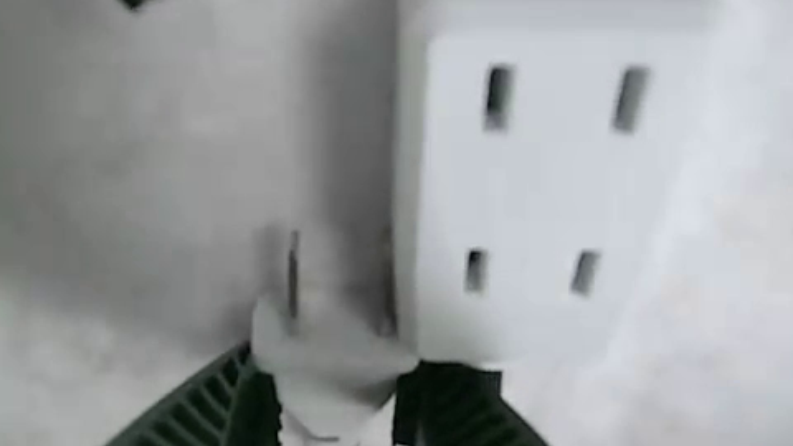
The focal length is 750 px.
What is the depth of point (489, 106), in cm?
8.7
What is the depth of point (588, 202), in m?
0.091
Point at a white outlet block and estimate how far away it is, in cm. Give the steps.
Position in the image: (550, 48)
Edge pixels: (395, 144), (679, 154)
Size in pixels = √((679 − 395)² + (154 − 144)²) = 284 px
Actual size ≈ 3.2 cm
Depth = focal length × actual size ÷ size in pixels = 750 × 3.2 ÷ 284 = 8.5 cm
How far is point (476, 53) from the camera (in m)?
0.079
